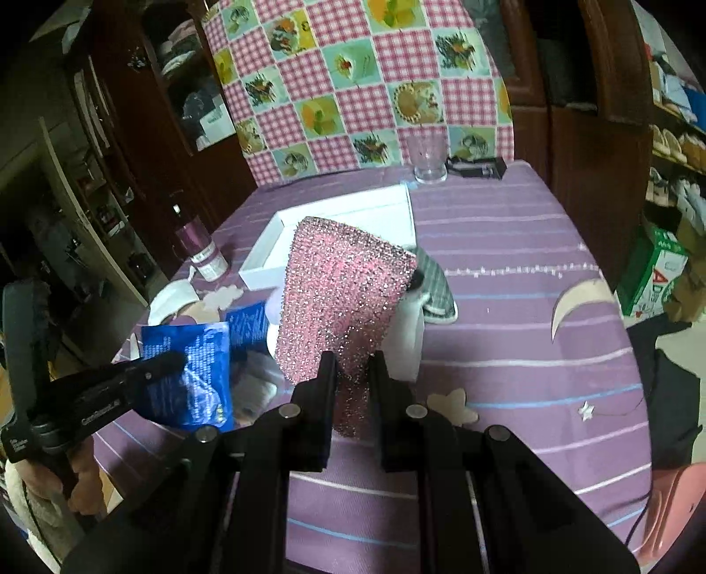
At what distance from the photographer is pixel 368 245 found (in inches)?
4.08

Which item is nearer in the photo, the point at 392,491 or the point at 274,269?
the point at 392,491

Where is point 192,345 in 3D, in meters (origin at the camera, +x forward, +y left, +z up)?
(0.197, 0.132, -0.045)

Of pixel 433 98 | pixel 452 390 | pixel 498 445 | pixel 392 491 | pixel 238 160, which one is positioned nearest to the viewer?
pixel 498 445

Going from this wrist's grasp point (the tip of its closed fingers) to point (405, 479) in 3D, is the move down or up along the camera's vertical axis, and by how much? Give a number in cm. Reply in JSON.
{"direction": "down", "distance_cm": 11.2}

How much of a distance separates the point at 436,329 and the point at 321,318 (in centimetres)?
18.5

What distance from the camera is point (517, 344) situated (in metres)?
0.226

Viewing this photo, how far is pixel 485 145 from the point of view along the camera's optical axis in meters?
0.537

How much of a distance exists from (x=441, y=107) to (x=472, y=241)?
0.373 meters

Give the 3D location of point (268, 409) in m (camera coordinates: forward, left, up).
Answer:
(0.255, 0.084, -0.123)

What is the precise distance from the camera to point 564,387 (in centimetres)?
17.6

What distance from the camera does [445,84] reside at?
0.435m

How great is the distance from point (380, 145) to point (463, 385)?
613mm

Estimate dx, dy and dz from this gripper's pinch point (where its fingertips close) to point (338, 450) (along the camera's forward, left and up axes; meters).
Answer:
(0.078, 0.011, -0.102)

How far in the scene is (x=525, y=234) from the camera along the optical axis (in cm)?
33.3

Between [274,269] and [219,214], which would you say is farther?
[219,214]

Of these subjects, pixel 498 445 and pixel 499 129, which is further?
pixel 499 129

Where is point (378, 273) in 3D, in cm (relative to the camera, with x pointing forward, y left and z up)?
(10.0, -1.1, 0.7)

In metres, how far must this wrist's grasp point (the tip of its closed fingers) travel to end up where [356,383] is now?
0.013

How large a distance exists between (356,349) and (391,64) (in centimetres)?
60.7

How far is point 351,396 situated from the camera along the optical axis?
12.2 centimetres

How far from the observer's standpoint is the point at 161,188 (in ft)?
3.147

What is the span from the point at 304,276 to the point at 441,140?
50.7cm

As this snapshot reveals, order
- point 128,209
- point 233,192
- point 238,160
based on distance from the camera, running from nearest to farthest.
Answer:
point 238,160
point 233,192
point 128,209

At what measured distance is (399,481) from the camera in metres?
0.174

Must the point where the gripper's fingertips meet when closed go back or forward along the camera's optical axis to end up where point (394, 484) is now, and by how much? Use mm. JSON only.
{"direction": "forward", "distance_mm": 44}

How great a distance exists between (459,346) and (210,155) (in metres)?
0.977
